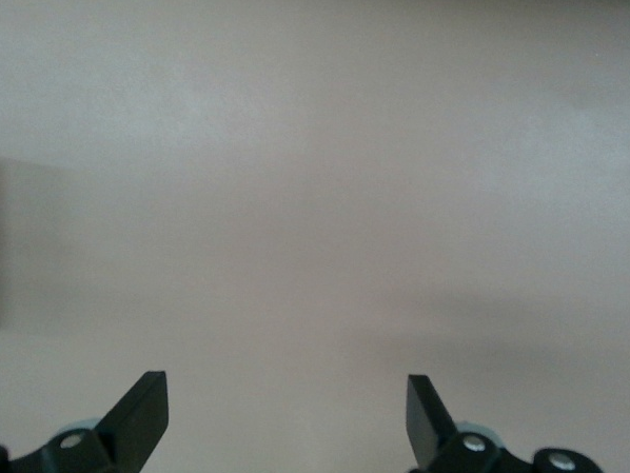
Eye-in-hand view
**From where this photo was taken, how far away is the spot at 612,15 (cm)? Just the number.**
52.6

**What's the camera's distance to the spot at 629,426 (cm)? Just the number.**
59.8

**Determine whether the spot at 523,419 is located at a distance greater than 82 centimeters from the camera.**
No

